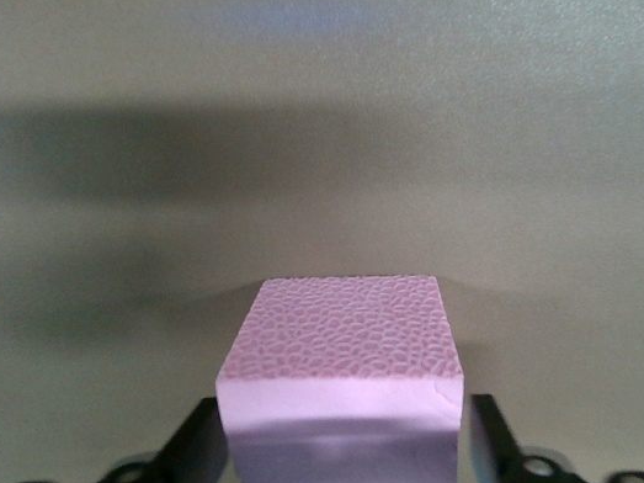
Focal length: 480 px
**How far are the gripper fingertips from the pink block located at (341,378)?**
About 57mm straight-line.

